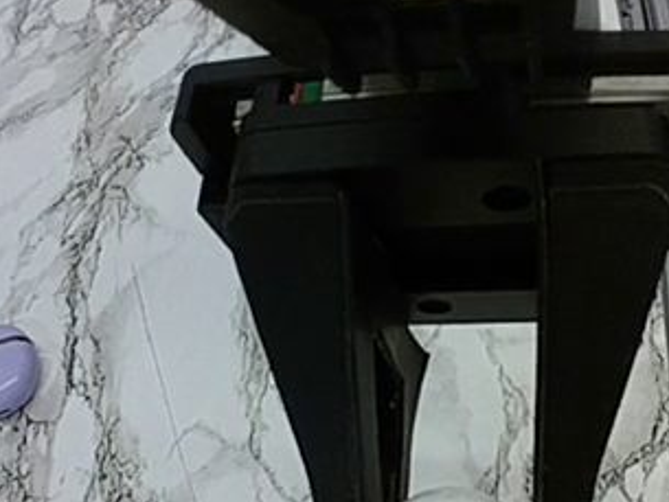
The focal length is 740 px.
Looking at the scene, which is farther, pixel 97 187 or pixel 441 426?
pixel 97 187

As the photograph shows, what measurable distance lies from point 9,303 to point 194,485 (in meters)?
0.16

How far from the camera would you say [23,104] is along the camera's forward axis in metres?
0.51

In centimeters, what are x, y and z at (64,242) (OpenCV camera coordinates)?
(-16.3, -0.6, 43.0)

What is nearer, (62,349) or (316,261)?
(316,261)

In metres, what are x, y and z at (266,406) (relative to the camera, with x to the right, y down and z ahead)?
(-0.034, 0.075, 0.355)

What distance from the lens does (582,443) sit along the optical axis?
0.10m

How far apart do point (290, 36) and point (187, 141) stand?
67mm

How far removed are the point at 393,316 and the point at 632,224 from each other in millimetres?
54

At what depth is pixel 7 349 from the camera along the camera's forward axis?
14.35 inches

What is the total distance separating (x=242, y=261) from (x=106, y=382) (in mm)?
286

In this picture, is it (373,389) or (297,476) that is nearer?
(373,389)

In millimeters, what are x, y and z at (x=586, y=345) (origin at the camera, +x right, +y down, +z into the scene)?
(36, 13, 100)

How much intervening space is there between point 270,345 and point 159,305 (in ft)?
0.97

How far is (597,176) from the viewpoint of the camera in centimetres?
10.1

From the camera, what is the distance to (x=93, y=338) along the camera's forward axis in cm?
38.8

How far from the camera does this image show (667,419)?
0.33 m

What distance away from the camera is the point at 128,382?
0.37 metres

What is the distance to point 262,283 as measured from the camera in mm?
113

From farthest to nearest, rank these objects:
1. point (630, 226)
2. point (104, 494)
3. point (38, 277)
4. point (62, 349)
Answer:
1. point (38, 277)
2. point (62, 349)
3. point (104, 494)
4. point (630, 226)

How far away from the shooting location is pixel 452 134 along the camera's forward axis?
4.33 inches

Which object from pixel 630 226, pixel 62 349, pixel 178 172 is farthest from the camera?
pixel 178 172

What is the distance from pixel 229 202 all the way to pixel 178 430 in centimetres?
26.1
